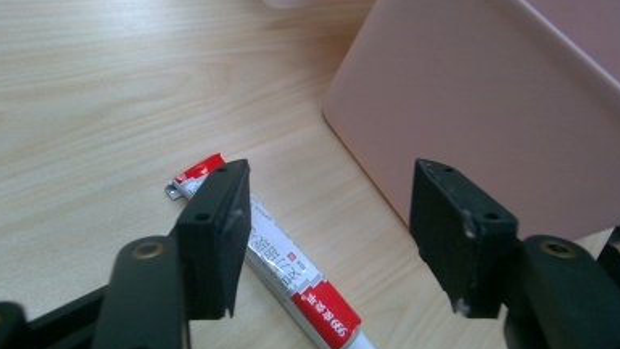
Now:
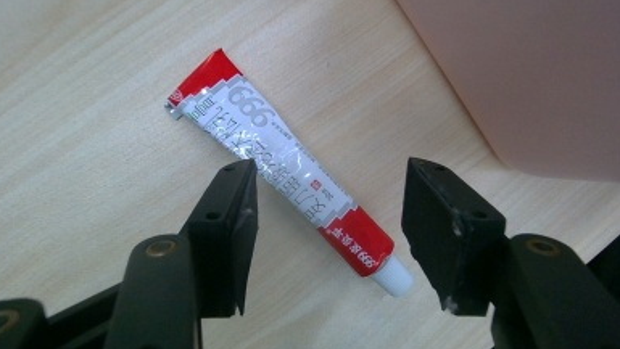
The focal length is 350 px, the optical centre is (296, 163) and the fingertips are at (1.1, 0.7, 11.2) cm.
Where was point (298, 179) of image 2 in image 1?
[277, 250]
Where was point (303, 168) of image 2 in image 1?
[281, 242]
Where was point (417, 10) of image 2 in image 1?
[359, 147]
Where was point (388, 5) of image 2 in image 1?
[339, 147]
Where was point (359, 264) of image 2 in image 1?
[332, 333]
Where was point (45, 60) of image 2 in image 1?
[75, 142]
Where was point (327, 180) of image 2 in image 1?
[301, 255]
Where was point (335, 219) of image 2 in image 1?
[309, 287]
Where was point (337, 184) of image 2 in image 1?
[309, 259]
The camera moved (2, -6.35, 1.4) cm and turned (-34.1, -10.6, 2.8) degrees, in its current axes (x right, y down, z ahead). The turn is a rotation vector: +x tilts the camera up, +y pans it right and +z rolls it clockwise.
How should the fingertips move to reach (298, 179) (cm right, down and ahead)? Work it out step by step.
Match in image 1: (277, 250)
Lens distortion: small
Corrected for the turn = (277, 250) rotated by (34.1, 10.6, -2.8) degrees = (344, 33)
Shift in y = 33 − 179 = -146 px
Pixels from centre = 33 − 163 = -130 px
Depth = (focal length × move down − pixels from centre × move ahead) / shift = (350 × (-6.35) − (-130) × 1.4) / (-146) = (-2222.5 − (-182)) / (-146) = -2040.5 / (-146) = 14.0 cm
Right of the camera = (x − centre x) × depth / focal length = (298 − 296) × 14.0 / 350 = 0.1 cm
Down from the camera = (y − centre y) × depth / focal length = (179 − 163) × 14.0 / 350 = 0.6 cm
From the fingertips = (right, down, depth) − fingertips = (0.1, 0.6, 14.0) − (1.1, 0.7, 11.2) = (-1.0, -0.1, 2.8) cm
Between the fingers? no
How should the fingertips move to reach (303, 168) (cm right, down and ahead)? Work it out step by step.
Match in image 1: (281, 242)
Lens distortion: small
Corrected for the turn = (281, 242) rotated by (34.1, 10.6, -2.8) degrees = (348, 24)
Shift in y = 24 − 168 = -144 px
Pixels from centre = 24 − 163 = -139 px
Depth = (focal length × move down − pixels from centre × move ahead) / shift = (350 × (-6.35) − (-139) × 1.4) / (-144) = (-2222.5 − (-194.6)) / (-144) = -2027.9 / (-144) = 14.1 cm
Right of the camera = (x − centre x) × depth / focal length = (303 − 296) × 14.1 / 350 = 0.3 cm
Down from the camera = (y − centre y) × depth / focal length = (168 − 163) × 14.1 / 350 = 0.2 cm
From the fingertips = (right, down, depth) − fingertips = (0.3, 0.2, 14.1) − (1.1, 0.7, 11.2) = (-0.8, -0.5, 2.9) cm
Between the fingers? no
